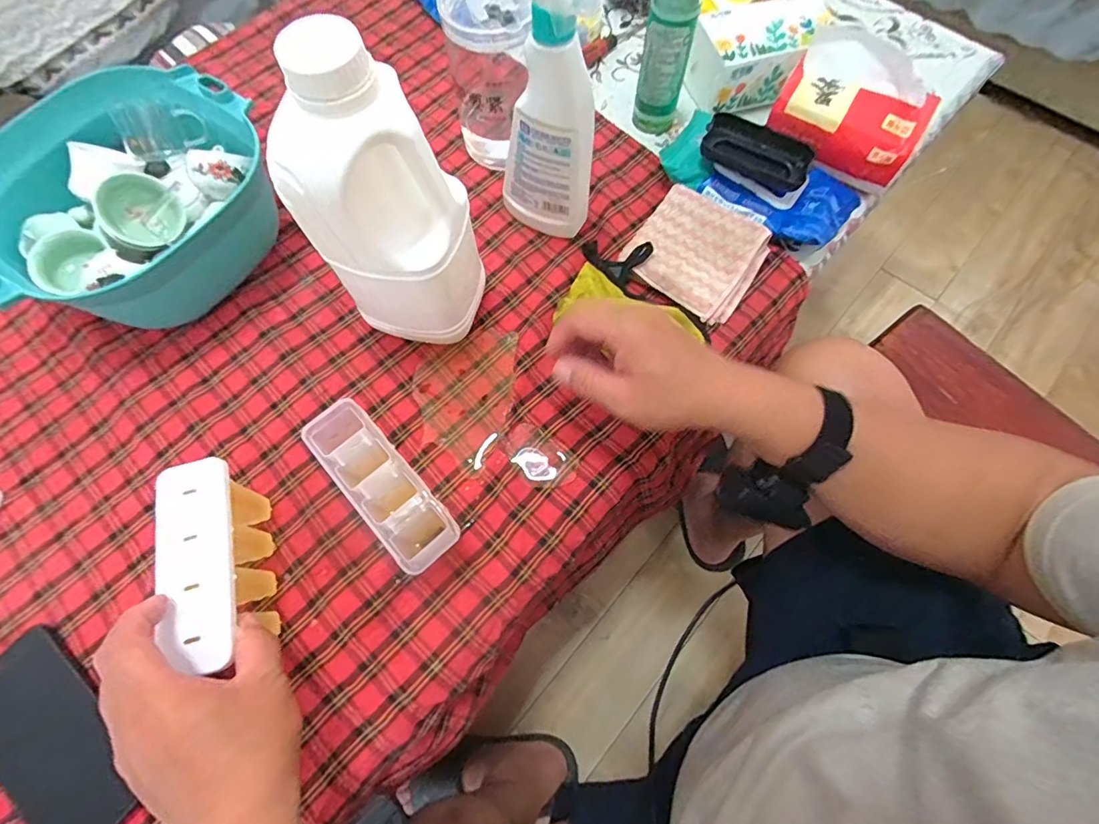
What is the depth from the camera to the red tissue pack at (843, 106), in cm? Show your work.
Opposite edges: (793, 70), (920, 144)
Physical size parallel to the image plane ≈ 15.4 cm
Size in the image = √((920 − 793)² + (144 − 70)²) = 147 px
Focal length ≈ 500 px
Distance = focal length × physical size ÷ size in the image = 500 × 15.4 ÷ 147 = 52.4 cm
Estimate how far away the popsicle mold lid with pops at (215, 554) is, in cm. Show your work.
Opposite edges: (216, 457), (215, 675)
Physical size parallel to the image plane ≈ 16.7 cm
Size in the image = √((216 − 215)² + (675 − 457)²) = 218 px
Distance = focal length × physical size ÷ size in the image = 500 × 16.7 ÷ 218 = 38.3 cm
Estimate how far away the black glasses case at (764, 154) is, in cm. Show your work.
Opposite edges: (707, 130), (806, 176)
Physical size parallel to the image plane ≈ 11.5 cm
Size in the image = √((806 − 707)² + (176 − 130)²) = 109 px
Distance = focal length × physical size ÷ size in the image = 500 × 11.5 ÷ 109 = 52.8 cm
